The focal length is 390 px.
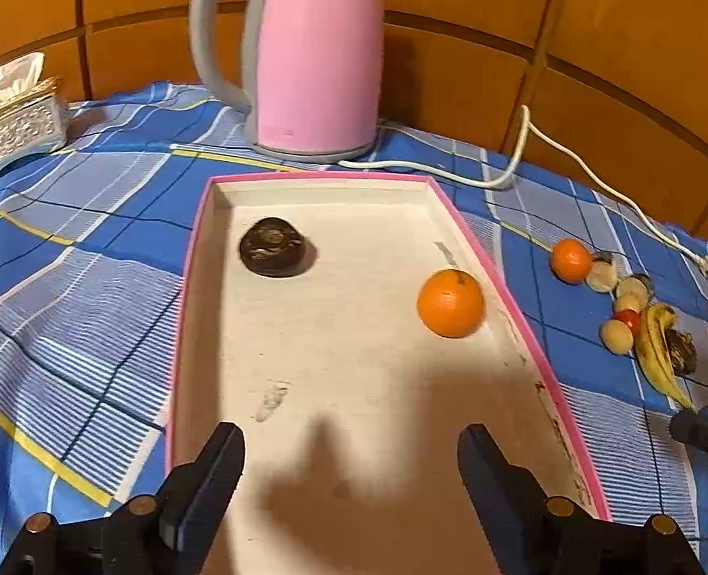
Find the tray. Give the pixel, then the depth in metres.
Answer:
[374,338], 0.221 metres

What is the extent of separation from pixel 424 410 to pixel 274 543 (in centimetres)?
10.1

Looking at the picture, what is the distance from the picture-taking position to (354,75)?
325mm

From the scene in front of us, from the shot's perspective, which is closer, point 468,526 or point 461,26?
point 468,526

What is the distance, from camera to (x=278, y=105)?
33.0cm

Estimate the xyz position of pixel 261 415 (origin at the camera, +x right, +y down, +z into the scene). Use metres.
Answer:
(-0.046, 0.063, 0.178)

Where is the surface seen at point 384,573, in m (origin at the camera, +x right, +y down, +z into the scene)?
(0.014, 0.120, 0.129)

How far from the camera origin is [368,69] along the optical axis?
1.084 ft

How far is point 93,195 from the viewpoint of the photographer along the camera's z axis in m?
0.317

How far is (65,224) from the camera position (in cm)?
28.1

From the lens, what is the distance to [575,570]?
4.8cm

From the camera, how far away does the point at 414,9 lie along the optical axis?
1.317 ft

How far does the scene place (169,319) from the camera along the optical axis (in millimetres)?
216

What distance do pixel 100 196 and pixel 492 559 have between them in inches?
16.72

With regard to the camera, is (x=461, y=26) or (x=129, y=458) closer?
(x=129, y=458)

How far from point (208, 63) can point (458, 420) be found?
34.8cm

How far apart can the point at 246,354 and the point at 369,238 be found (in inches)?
5.27

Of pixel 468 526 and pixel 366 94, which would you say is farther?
pixel 366 94
